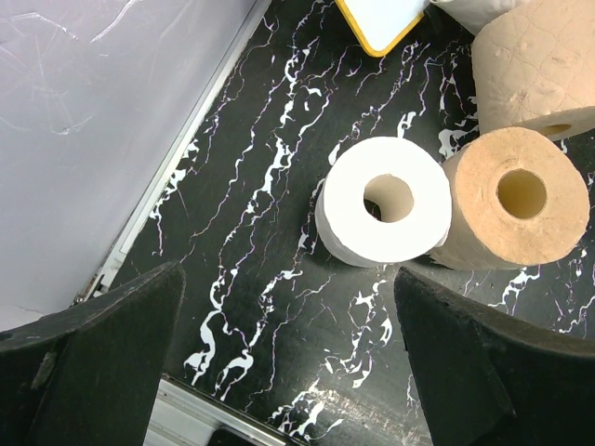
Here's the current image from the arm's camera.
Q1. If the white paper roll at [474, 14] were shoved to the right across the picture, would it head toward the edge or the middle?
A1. The edge

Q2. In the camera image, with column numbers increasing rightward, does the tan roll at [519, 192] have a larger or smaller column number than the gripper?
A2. Larger

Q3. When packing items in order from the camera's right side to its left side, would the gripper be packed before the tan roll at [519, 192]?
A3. No

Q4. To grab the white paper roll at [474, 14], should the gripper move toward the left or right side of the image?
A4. Right

